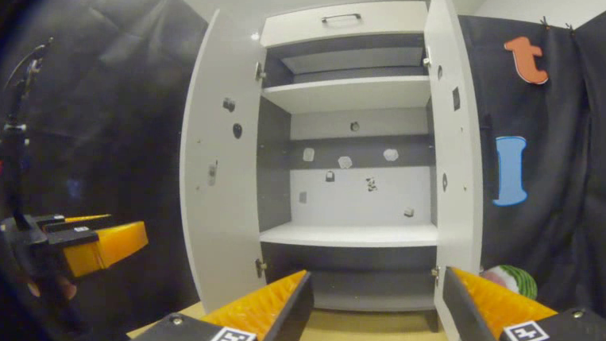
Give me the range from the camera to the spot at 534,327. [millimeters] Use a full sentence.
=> The estimated depth of the spot at 534,327 from the camera is 45 mm.
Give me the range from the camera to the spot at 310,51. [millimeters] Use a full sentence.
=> The estimated depth of the spot at 310,51 from the camera is 614 mm.
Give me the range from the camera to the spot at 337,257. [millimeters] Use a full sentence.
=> The estimated depth of the spot at 337,257 from the camera is 709 mm.
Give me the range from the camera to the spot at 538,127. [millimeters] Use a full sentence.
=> The estimated depth of the spot at 538,127 from the camera is 553 mm.
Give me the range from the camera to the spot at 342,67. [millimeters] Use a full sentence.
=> The estimated depth of the spot at 342,67 from the camera is 700 mm.
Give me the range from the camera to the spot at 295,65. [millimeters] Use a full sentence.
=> The estimated depth of the spot at 295,65 from the camera is 701 mm.
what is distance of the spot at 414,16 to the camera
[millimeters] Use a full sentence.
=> The picture puts the spot at 414,16 at a depth of 473 mm.
